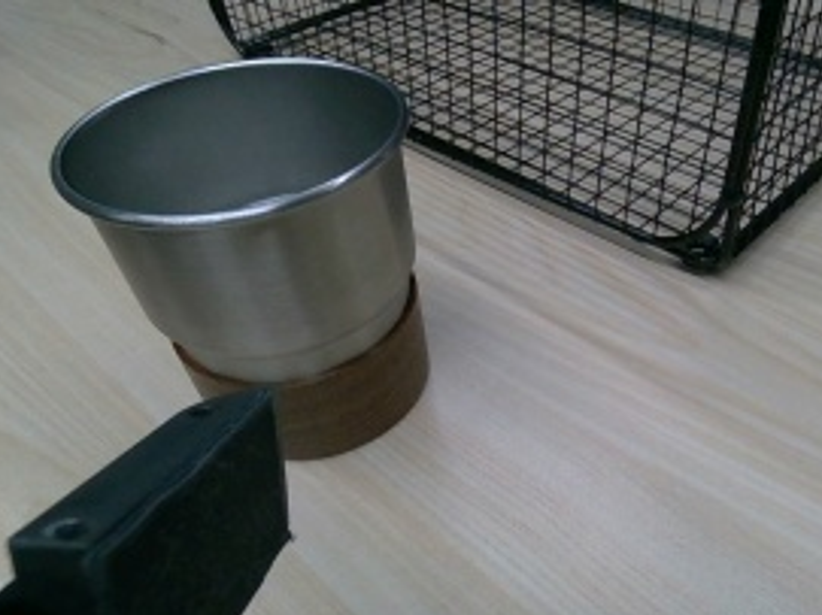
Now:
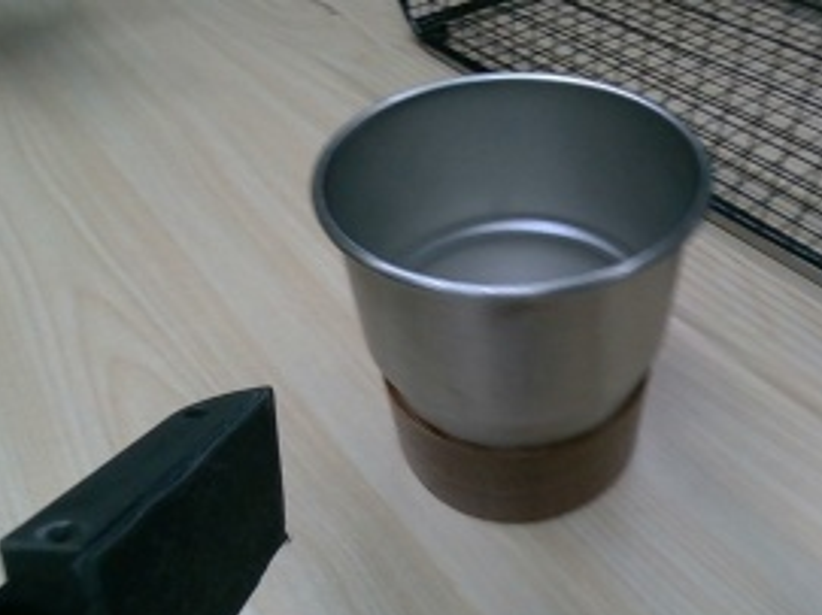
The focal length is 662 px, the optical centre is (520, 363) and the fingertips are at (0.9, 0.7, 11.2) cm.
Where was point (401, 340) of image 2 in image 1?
[168, 289]
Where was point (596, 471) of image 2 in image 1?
[377, 399]
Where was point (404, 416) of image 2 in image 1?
[194, 373]
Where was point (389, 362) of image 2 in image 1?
[166, 318]
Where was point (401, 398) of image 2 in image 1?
[187, 355]
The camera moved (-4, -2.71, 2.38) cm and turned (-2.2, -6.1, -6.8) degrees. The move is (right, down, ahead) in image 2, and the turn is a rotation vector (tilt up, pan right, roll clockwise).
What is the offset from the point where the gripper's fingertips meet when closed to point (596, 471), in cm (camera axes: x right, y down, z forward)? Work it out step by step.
In image 1: (377, 399)
Lens distortion: small
Without the rotation = (377, 399) rotated by (2.2, 6.1, 6.8) degrees = (448, 360)
Parallax in x = 448 − 596 = -148 px
Pixels from centre = 448 − 520 = -72 px
Depth = (focal length × move right − pixels from centre × move ahead) ÷ parallax = (662 × (-4) − (-72) × 2.38) ÷ (-148) = (-2648 − (-171.36)) ÷ (-148) = -2476.64 ÷ (-148) = 16.7 cm
Right of the camera = (x − centre x) × depth ÷ focal length = (596 − 520) × 16.7 ÷ 662 = 1.9 cm
Down from the camera = (y − centre y) × depth ÷ focal length = (471 − 363) × 16.7 ÷ 662 = 2.7 cm
Offset = (right, down, depth) − fingertips = (1.9, 2.7, 16.7) − (0.9, 0.7, 11.2) = (1.0, 2.0, 5.5) cm
Between the fingers? no
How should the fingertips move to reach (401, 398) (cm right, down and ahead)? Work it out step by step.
In image 1: (187, 355)
Lens distortion: small
Without the rotation = (187, 355) rotated by (2.2, 6.1, 6.8) degrees = (275, 297)
Parallax in x = 275 − 401 = -126 px
Pixels from centre = 275 − 520 = -245 px
Depth = (focal length × move right − pixels from centre × move ahead) ÷ parallax = (662 × (-4) − (-245) × 2.38) ÷ (-126) = (-2648 − (-583.1)) ÷ (-126) = -2064.9 ÷ (-126) = 16.4 cm
Right of the camera = (x − centre x) × depth ÷ focal length = (401 − 520) × 16.4 ÷ 662 = -2.9 cm
Down from the camera = (y − centre y) × depth ÷ focal length = (398 − 363) × 16.4 ÷ 662 = 0.9 cm
Offset = (right, down, depth) − fingertips = (-2.9, 0.9, 16.4) − (0.9, 0.7, 11.2) = (-3.8, 0.2, 5.2) cm
Between the fingers? no
